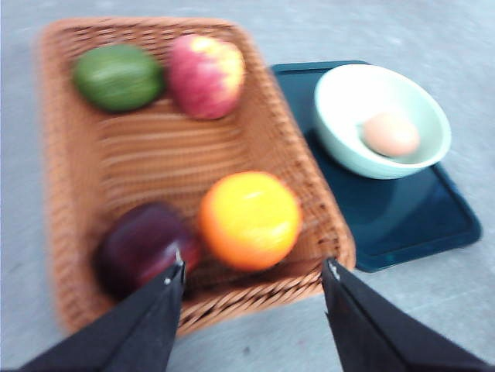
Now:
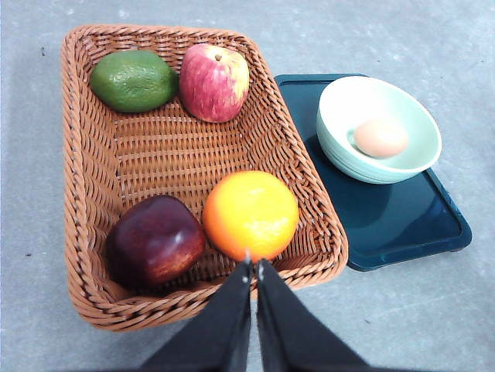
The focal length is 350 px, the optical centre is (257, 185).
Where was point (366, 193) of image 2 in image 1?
[370, 188]
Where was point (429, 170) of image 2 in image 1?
[436, 163]
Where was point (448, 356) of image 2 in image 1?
hidden
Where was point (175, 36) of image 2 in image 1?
[160, 27]
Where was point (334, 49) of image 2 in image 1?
[332, 35]
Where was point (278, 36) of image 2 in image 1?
[273, 22]
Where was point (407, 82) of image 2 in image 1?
[410, 68]
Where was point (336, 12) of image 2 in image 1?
out of view
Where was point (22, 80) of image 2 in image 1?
[2, 79]
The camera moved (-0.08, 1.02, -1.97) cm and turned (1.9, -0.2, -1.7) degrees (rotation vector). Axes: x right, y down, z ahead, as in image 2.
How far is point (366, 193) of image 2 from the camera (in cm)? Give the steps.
Same point in image 1: (370, 188)
Lens distortion: small
Without the rotation = (370, 188) rotated by (-1.9, 0.2, 1.7) degrees = (371, 203)
Disparity in y = 203 - 193 = 10 px
Pixels from centre = 203 - 185 = 18 px
Depth = (focal length * move down - pixels from centre * move ahead) / disparity = (350 * 1.02 - 18 * (-1.97)) / 10 = (357 - (-35.46)) / 10 = 392.46 / 10 = 39.2 cm
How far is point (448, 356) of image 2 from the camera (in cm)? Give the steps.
Same point in image 1: hidden, so can't triangulate
Depth by eye ≈ 30.9 cm
